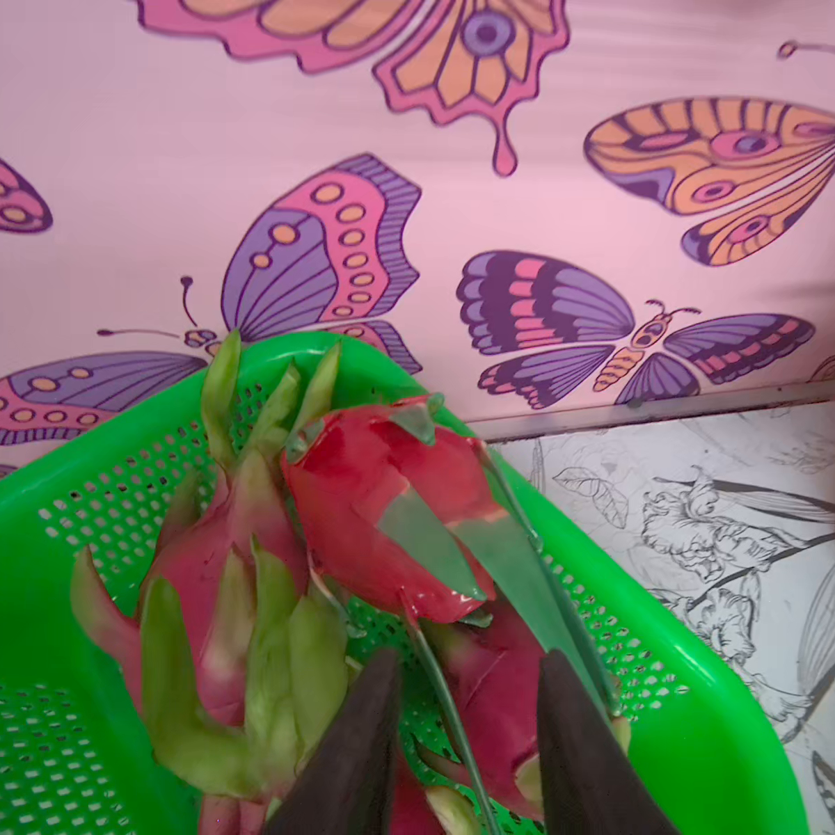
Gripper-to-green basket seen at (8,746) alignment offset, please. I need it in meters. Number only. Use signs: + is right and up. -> (-0.201, -0.127)
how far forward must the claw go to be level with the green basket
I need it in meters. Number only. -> 0.057
